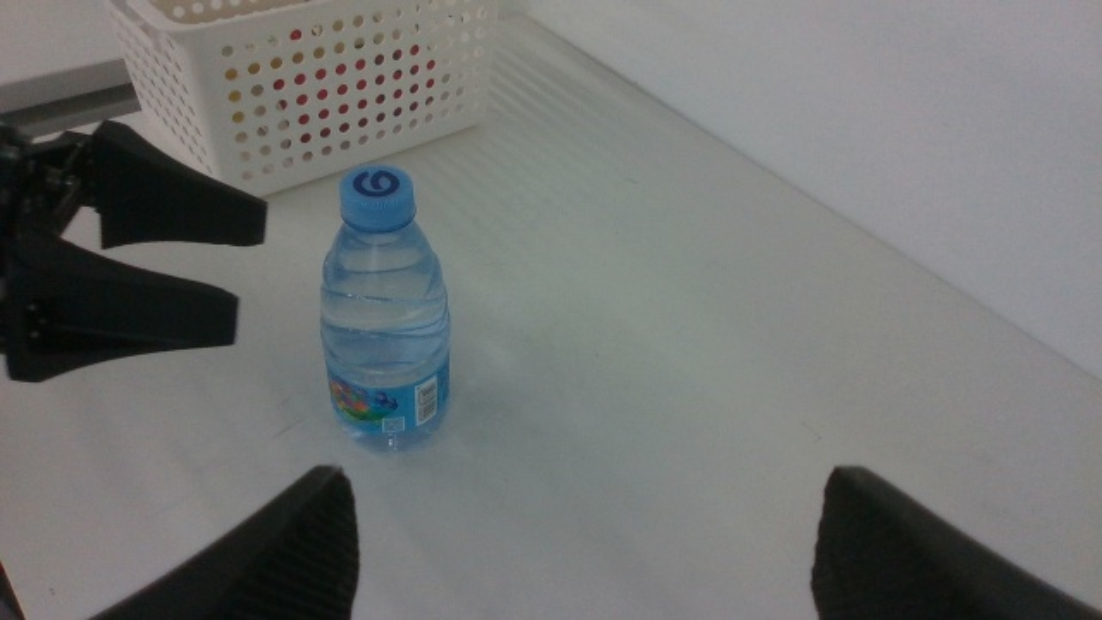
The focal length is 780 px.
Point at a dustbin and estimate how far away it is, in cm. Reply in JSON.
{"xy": [310, 86], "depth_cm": 55.1}
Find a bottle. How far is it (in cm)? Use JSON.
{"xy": [388, 328], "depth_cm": 36.5}
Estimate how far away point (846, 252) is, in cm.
62.8
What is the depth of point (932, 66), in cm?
55.0
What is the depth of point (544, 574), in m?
0.399
